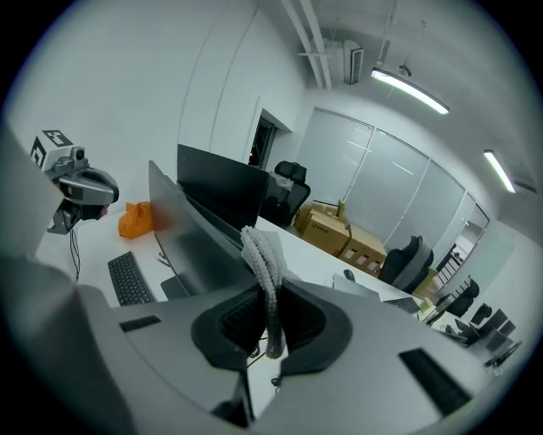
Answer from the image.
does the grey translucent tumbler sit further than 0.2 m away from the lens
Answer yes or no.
No grey translucent tumbler visible.

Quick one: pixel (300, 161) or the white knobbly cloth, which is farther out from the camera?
Pixel (300, 161).

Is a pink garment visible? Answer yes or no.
No.

